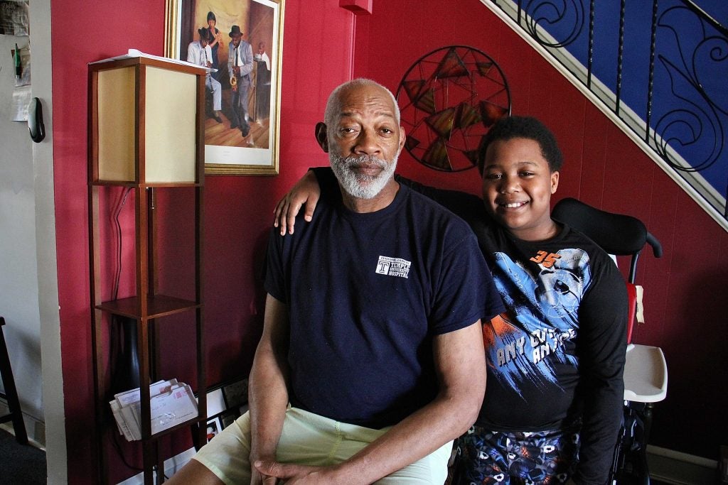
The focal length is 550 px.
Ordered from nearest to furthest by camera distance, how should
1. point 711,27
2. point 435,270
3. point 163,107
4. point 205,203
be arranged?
1. point 435,270
2. point 163,107
3. point 205,203
4. point 711,27

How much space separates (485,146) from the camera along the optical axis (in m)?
1.69

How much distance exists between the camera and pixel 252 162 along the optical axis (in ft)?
9.07

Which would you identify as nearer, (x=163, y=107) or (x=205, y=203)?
(x=163, y=107)

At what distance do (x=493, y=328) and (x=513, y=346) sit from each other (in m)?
0.07

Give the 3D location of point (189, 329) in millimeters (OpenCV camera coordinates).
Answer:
(-805, 404, 2535)

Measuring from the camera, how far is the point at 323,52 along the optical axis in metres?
3.30

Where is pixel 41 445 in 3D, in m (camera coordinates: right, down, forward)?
(-1.68, 1.06, 2.87)

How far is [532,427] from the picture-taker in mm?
1507

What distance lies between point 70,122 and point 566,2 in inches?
112

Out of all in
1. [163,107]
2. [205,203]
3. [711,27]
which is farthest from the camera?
[711,27]

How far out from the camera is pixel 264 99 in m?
2.82

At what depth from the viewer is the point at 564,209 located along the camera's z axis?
213 cm

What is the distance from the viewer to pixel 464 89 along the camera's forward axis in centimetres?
320

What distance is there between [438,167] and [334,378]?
6.77 ft

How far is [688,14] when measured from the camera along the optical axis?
313cm

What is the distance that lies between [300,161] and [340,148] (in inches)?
65.0

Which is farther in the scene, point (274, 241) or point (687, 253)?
point (687, 253)

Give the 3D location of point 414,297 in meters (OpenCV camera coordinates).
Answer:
(0.13, 0.14, 1.43)

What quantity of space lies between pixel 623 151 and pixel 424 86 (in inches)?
46.9

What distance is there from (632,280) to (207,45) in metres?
2.07

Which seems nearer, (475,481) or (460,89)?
(475,481)

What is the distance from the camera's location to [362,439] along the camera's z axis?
145cm
